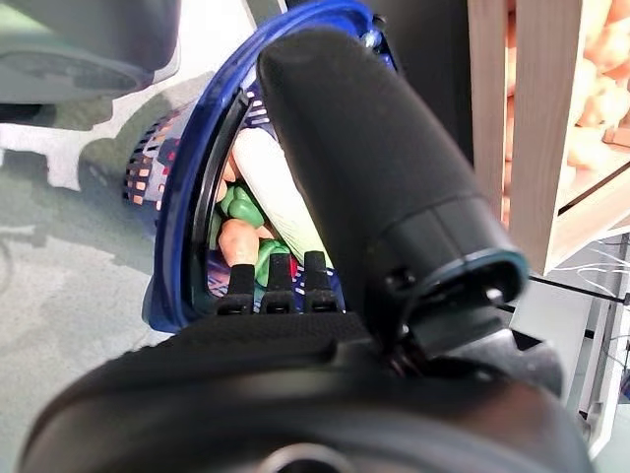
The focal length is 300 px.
Where in the image can you see the basket? Answer: x=193, y=197
From the surface at x=523, y=231, how far is the surface at x=171, y=290? I need it in meters. Just the number. Answer: 0.485
